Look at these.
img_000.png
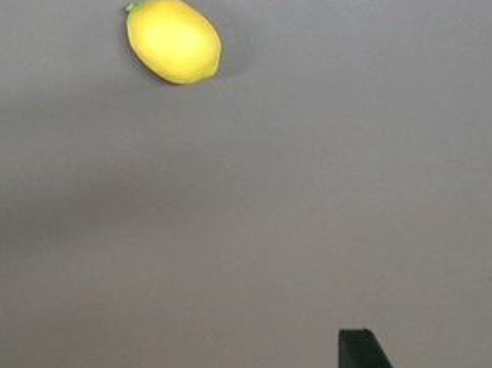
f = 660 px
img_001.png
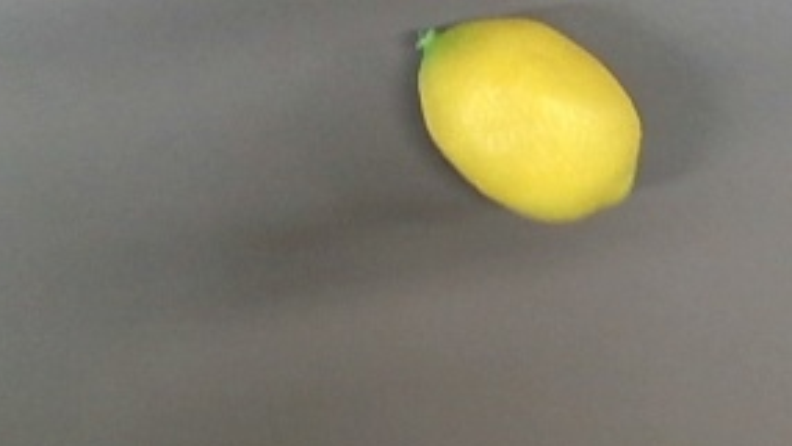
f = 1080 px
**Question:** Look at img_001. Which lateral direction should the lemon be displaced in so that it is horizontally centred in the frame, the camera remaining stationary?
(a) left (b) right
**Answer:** (a)

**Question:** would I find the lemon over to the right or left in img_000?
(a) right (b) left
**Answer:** (b)

